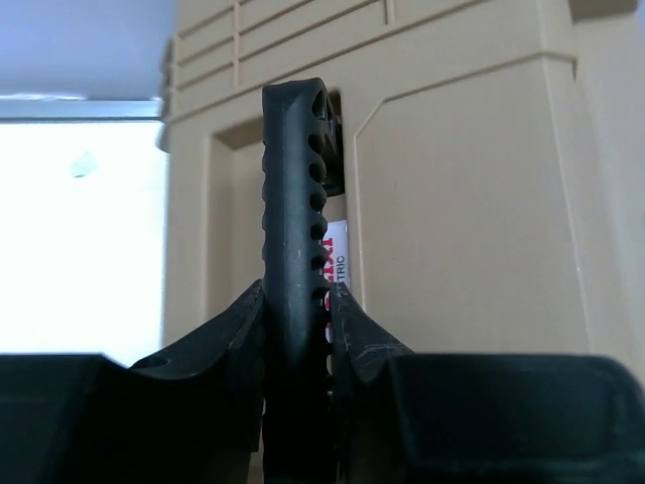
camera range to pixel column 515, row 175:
0.15 m
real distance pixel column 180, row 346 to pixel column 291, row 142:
0.08 m
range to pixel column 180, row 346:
0.08 m
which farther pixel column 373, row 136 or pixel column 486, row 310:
pixel column 373, row 136
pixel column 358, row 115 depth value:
0.18 m
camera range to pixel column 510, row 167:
0.15 m
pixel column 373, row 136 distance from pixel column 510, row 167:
0.06 m
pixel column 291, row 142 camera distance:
0.13 m
